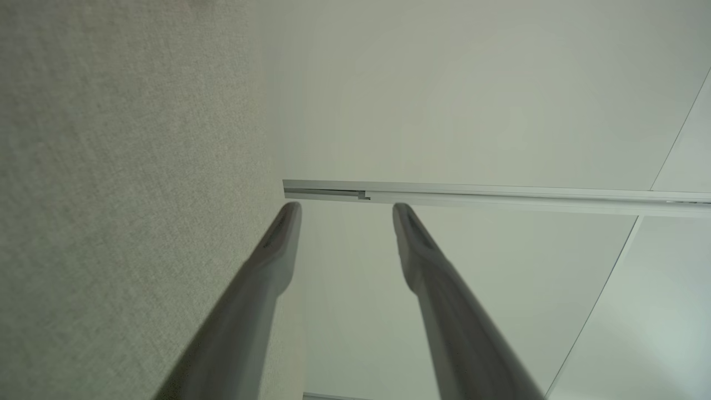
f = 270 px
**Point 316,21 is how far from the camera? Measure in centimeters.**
It's 58.5 cm away.

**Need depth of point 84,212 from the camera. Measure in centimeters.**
About 12.4 cm.

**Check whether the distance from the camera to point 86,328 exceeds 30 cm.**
no

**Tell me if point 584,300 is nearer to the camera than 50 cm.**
no

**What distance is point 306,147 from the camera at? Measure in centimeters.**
It's roughly 72.0 cm from the lens.

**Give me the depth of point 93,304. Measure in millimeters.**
Roughly 129 mm.

